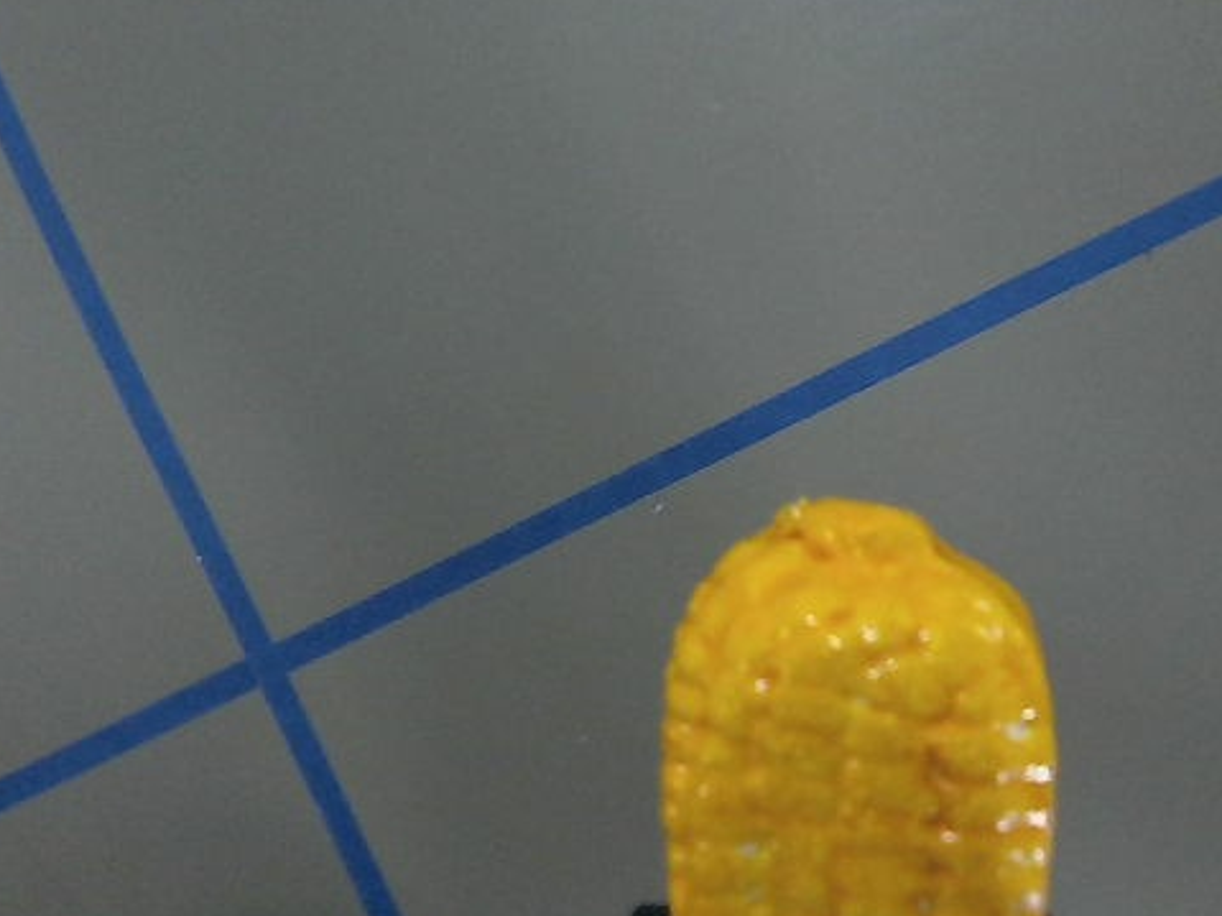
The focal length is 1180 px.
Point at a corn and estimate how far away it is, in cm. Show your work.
Position in the image: (863, 753)
Edges: (667, 722), (1052, 722)
Span in the image = 1052 − 667 = 385 px
True span ≈ 4.3 cm
Distance from the camera = focal length × true span / span in the image = 1180 × 4.3 / 385 = 13.2 cm
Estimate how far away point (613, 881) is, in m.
0.349
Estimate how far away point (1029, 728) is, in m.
0.127
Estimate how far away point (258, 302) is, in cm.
36.6
